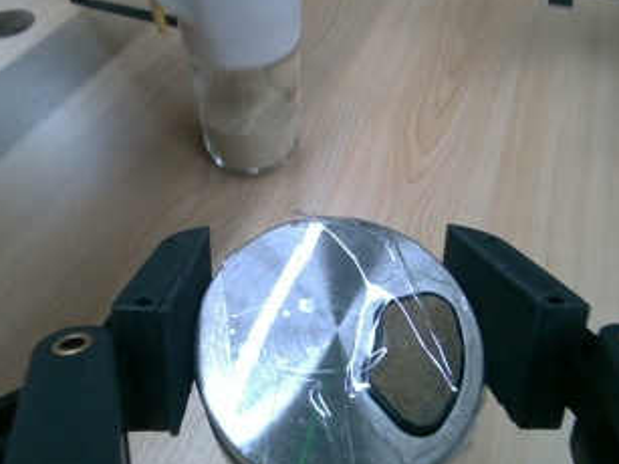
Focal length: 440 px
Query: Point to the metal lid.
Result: <329, 323>
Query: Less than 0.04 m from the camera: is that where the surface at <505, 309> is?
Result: Nope
